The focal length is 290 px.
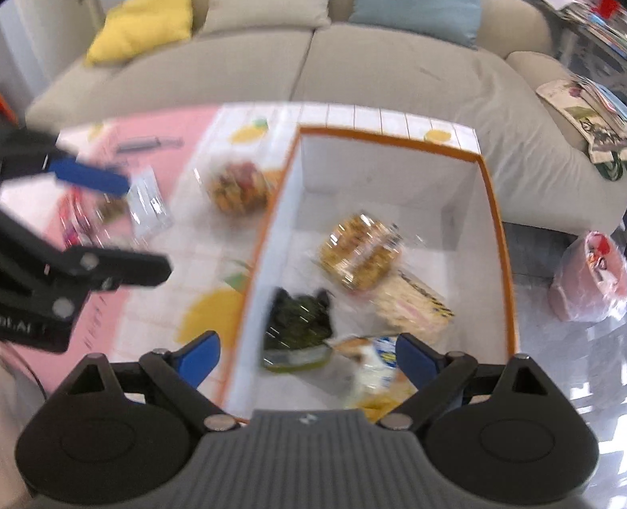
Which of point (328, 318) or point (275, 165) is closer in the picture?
point (328, 318)

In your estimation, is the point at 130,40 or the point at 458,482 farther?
the point at 130,40

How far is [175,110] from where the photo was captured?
0.546m

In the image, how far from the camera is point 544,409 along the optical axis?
0.159 feet

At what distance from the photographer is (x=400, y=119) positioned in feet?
1.630

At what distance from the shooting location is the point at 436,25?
0.698 metres

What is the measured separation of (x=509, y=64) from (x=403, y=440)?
49.60 inches

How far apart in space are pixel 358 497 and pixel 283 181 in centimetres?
26.4

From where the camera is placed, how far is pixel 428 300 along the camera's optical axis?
27.9 cm

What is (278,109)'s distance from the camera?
0.515 m

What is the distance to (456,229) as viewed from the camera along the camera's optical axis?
0.346 metres

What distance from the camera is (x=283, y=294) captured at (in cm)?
30.5

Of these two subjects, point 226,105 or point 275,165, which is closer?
point 275,165

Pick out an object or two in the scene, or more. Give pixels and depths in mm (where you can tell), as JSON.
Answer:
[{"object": "plastic bag", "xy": [590, 275]}, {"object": "dark green pack", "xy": [297, 319], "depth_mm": 286}, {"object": "box", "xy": [498, 236], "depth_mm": 235}]

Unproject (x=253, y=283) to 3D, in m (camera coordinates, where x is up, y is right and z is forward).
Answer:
(-0.022, -0.045, 0.222)

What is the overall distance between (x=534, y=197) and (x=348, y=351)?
2.201 feet

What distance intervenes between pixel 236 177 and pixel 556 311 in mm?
914

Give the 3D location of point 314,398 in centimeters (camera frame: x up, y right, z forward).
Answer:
(-14.1, 0.1, 27.2)
